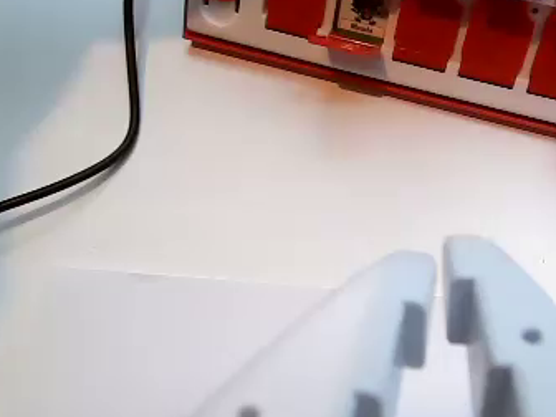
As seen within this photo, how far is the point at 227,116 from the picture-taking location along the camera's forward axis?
0.283 m

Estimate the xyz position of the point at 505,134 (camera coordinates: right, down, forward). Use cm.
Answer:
(10.5, -3.5, 25.3)

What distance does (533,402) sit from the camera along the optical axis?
6.3 centimetres

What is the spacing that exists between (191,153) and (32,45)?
110 millimetres

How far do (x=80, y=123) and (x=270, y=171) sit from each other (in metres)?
0.097

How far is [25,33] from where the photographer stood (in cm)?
32.4

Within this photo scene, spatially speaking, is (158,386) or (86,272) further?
(86,272)

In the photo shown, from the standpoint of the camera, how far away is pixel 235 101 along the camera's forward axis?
28.6 centimetres

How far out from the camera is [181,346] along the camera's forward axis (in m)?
0.245

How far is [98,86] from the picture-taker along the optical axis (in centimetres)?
30.4

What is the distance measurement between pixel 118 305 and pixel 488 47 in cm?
19.3

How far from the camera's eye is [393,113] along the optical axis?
0.880 ft

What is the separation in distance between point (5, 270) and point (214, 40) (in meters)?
0.139

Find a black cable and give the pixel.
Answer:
(133,65)

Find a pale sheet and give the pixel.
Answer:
[176, 346]

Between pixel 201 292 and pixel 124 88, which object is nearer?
pixel 201 292

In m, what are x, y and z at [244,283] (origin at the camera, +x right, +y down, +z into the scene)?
(-0.014, 0.032, 0.250)

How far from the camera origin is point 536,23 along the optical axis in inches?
8.98

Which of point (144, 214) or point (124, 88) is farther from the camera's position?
point (124, 88)
